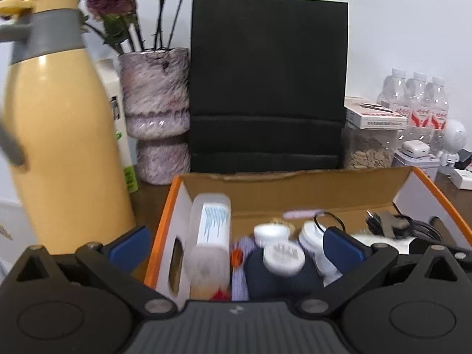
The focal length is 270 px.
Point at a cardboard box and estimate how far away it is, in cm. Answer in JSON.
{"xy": [105, 68], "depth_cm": 37.3}
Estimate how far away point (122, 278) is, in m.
0.07
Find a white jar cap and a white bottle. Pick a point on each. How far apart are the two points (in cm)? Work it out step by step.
White jar cap: pixel (283, 258), depth ≈ 23.6 cm
White bottle: pixel (206, 256), depth ≈ 21.9 cm
Difference in the image plane ≈ 7.1 cm
Depth difference = 23.6 - 21.9 = 1.7 cm
Straight-line distance = √(difference in the image plane² + depth difference²) = √(7.1² + 1.7²) = 7.3 cm
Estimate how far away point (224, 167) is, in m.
0.46
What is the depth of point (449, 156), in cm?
50.4
